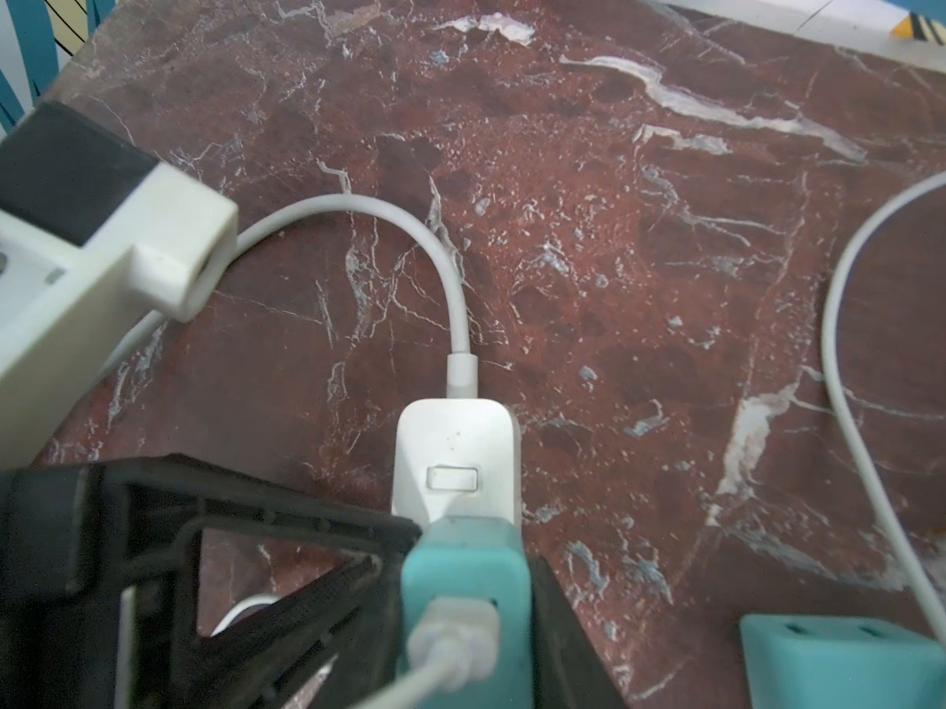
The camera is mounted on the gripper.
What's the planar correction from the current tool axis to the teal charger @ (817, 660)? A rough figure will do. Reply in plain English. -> Move 89 millimetres to the right and 23 millimetres down.
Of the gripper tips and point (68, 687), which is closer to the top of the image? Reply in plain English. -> The gripper tips are nearer the top of the image than point (68, 687).
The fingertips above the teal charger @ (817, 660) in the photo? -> Yes.
